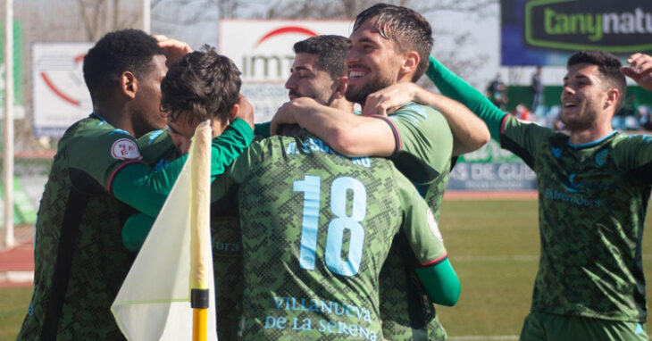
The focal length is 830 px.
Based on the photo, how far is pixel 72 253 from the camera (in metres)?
3.26

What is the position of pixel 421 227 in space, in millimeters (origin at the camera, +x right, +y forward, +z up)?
(331, 2887, -198)

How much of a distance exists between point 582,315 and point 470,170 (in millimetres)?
23270

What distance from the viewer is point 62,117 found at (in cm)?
1594

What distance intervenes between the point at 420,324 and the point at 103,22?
11833mm

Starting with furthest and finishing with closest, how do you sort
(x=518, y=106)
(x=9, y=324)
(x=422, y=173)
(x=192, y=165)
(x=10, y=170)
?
(x=518, y=106) → (x=10, y=170) → (x=9, y=324) → (x=422, y=173) → (x=192, y=165)

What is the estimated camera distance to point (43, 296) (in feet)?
10.7

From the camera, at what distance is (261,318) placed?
8.69 feet

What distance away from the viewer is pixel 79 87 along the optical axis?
15539 mm

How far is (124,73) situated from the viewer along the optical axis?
11.6ft

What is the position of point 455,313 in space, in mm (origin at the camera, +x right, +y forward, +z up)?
(1409, 9047, -1565)

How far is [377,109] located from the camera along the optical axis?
3.05 meters

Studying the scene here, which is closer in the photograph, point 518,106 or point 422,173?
point 422,173

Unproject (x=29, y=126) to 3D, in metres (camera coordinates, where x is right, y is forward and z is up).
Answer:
(-5.90, 16.53, 0.88)

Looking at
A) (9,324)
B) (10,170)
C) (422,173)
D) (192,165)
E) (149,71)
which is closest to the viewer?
(192,165)

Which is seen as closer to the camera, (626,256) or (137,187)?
(137,187)

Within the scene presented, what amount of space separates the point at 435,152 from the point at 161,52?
141 centimetres

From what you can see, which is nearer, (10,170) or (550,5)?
(10,170)

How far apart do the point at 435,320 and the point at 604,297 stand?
196 cm

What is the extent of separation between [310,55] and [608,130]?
203 cm

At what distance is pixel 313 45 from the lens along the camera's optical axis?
4238mm

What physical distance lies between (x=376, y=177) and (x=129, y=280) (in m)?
0.87

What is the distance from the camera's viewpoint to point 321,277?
265 centimetres
